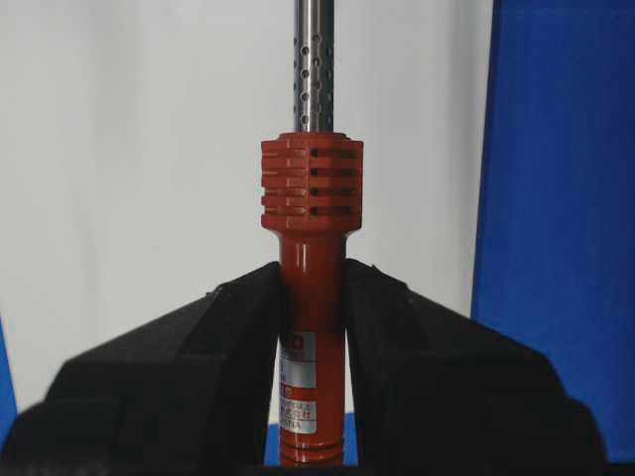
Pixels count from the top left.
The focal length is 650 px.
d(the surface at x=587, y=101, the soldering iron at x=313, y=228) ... 0.228 m
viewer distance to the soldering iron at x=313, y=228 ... 0.148 m
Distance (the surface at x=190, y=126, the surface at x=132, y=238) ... 0.057 m
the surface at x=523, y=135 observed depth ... 0.316 m
